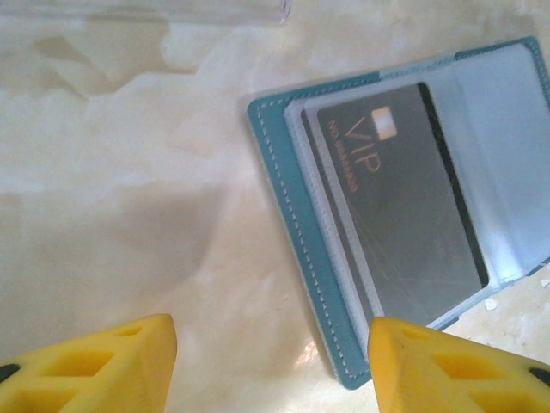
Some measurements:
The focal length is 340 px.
(1) Compute the distance between the fingertips and the dark card marked VIP seen at <404, 206>. A rough figure will do.
Solution: 0.07 m
(2) In this picture, how far from the camera is the teal card holder seen at <290, 224>? A rough figure will do.
Solution: 0.11 m
